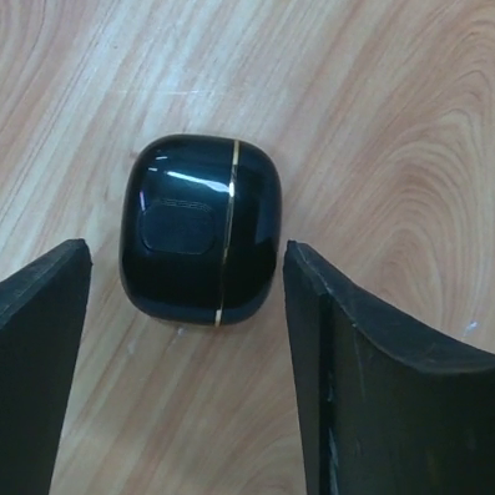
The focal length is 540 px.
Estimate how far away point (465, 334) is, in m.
0.167
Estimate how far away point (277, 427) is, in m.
0.165
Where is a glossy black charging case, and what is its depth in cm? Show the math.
Pixel: (201, 210)
Endpoints: (190, 322), (211, 138)
Size in the image = sqrt((211 - 190)^2 + (322 - 138)^2) = 185 px
True size: about 5.2 cm
Depth = focal length * true size / size in the image = 540 * 5.2 / 185 = 15.2 cm
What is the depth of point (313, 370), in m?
0.102
